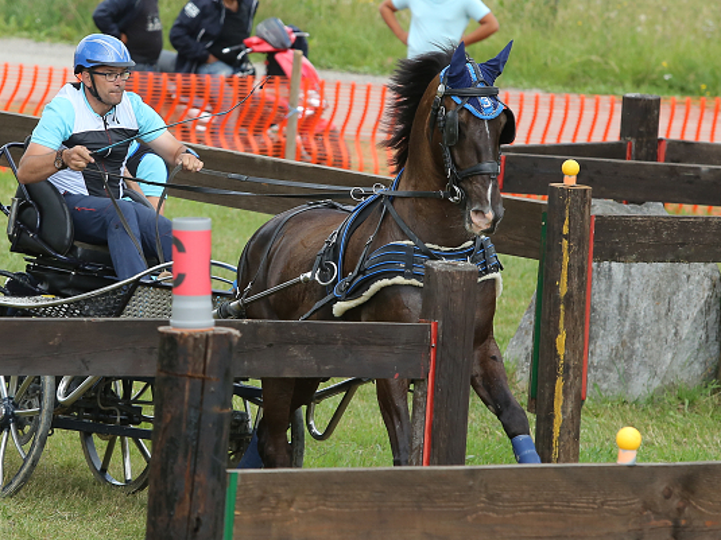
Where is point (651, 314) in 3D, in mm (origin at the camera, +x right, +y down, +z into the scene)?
(1701, 260, 15138)

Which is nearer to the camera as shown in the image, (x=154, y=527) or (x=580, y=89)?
(x=154, y=527)

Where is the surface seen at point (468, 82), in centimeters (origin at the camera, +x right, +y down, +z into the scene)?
(38, -67, 921)

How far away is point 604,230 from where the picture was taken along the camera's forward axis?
11.4m

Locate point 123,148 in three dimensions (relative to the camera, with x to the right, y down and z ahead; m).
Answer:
(-1.07, -0.55, 11.60)

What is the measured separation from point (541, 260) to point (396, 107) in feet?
4.39

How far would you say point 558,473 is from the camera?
565 centimetres

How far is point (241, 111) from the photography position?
83.6 feet

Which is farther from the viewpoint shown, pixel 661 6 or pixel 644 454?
pixel 661 6

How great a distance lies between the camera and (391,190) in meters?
9.74

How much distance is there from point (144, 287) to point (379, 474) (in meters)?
5.37

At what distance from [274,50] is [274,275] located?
1469cm

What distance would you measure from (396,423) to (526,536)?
3.42m

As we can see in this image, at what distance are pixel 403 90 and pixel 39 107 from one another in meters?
16.9

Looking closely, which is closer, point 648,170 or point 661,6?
point 648,170

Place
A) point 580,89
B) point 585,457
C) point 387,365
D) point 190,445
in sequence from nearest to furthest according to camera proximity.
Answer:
point 190,445 < point 387,365 < point 585,457 < point 580,89

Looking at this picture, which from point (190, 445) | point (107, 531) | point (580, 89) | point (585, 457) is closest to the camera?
point (190, 445)

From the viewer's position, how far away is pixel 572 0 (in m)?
40.3

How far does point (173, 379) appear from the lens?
17.5 ft

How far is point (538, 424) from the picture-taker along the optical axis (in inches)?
433

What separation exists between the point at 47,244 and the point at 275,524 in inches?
231

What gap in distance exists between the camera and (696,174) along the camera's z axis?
14.5 meters

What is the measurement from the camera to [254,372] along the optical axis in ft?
24.2
